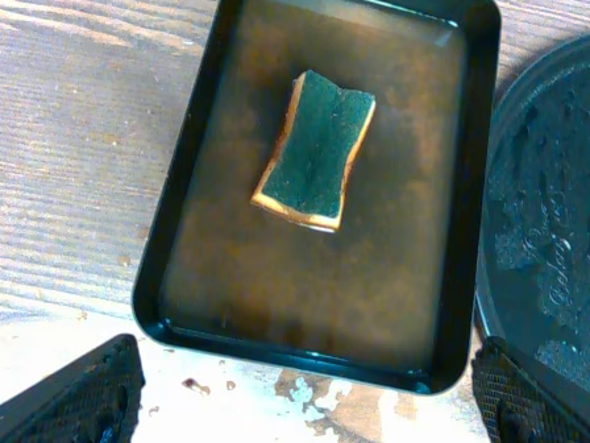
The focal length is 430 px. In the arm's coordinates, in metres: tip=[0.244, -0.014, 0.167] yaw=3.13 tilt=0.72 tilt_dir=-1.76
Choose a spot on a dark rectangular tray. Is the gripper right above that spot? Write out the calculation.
Dark rectangular tray: at (345, 303)
Spot straight below the gripper: (262, 330)
Offset right in the image ≈ 0.053 m
Offset up in the image ≈ 0.017 m
Image right, in the arm's axes = (cos(yaw), sin(yaw)) = (cos(3.13), sin(3.13)) = (-1.000, 0.012)
Image up, in the arm's axes = (-sin(yaw), cos(yaw)) = (-0.012, -1.000)
Move = offset right × image right + offset up × image up = 0.053 × (-1.000, 0.012) + 0.017 × (-0.012, -1.000) = (-0.053, -0.016) m
Goal = tip + move = (0.244, -0.014) + (-0.053, -0.016) = (0.191, -0.030) m
Distance to move = √((-0.053)² + (-0.016)²) = 0.055 m
Lined up (within 0.02 m)? 0.055 ≥ 0.02, so no
